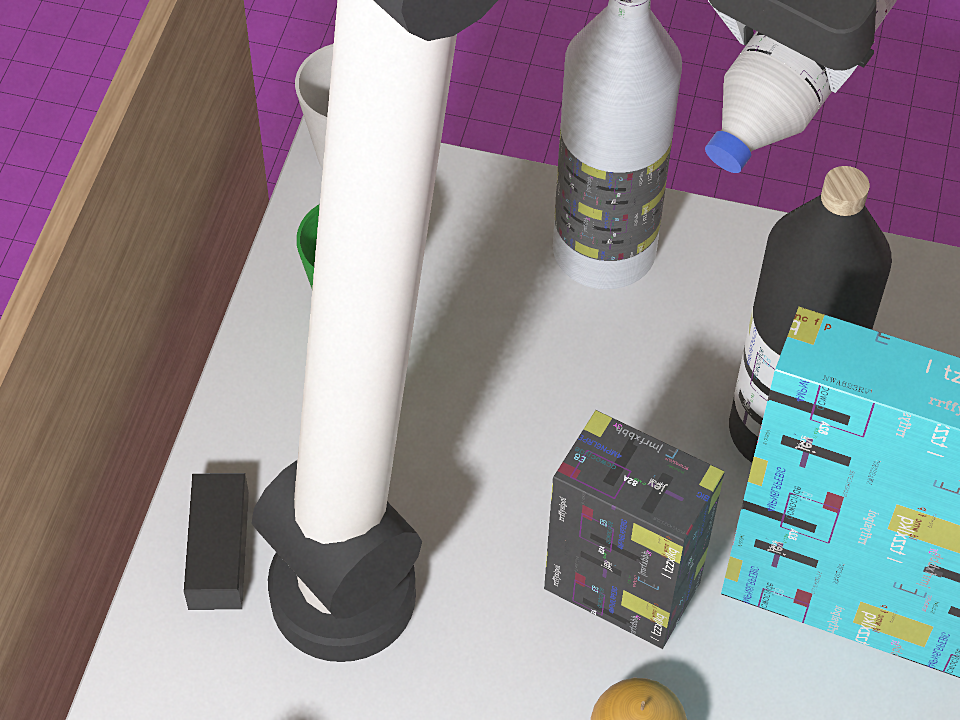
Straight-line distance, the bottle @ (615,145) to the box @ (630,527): 31 centimeters.
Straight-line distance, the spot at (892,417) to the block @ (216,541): 53 centimeters.
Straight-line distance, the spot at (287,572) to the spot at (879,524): 44 centimeters.
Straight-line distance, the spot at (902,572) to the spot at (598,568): 21 centimeters.
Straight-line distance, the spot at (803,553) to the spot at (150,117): 58 centimeters.
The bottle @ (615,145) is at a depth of 152 centimeters.
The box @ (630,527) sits 138 centimeters from the camera.
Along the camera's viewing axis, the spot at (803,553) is 143 centimeters out.
